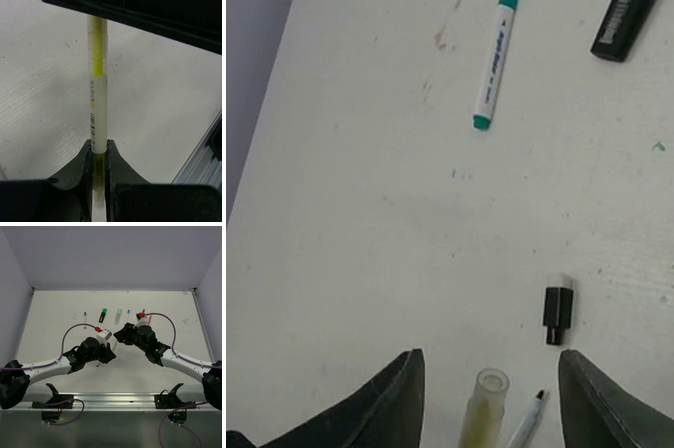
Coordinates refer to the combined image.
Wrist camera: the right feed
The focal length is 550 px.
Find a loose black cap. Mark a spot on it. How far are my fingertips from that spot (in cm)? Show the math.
Where the fingertips would meet: pixel (490, 340), depth ~ 14.9 cm
Loose black cap: pixel (557, 314), depth ~ 31.1 cm
Ahead = object depth - fingertip depth = 31.1 - 14.9 = 16.2 cm
Right of the fingertips ~ 3.6 cm
Down from the fingertips ~ 0.5 cm
Total distance = sqrt(ahead**2 + right**2 + down**2) = sqrt(16.2**2 + 3.6**2 + 0.5**2) = 16.6 cm
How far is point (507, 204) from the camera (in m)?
0.367
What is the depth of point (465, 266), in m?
0.381
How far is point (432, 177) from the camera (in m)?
0.423
